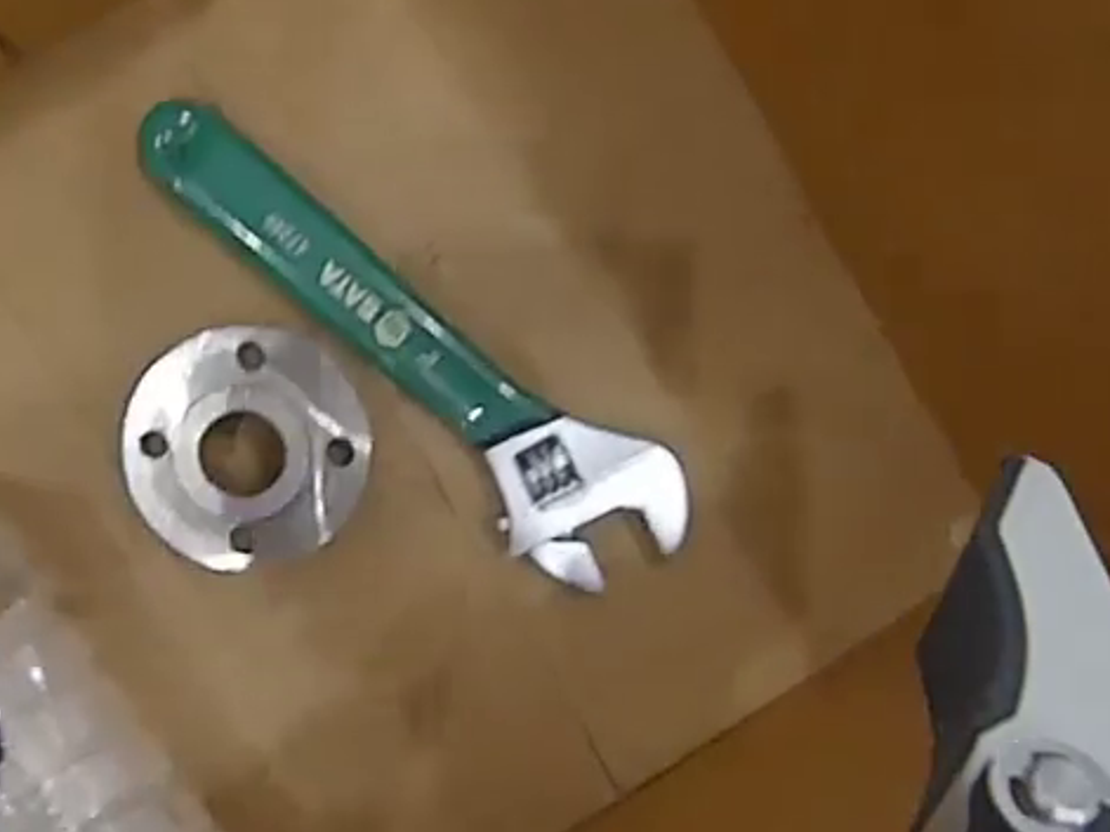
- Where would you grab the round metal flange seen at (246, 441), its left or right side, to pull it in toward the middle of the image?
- Right
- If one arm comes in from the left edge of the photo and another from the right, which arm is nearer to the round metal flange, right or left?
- Left
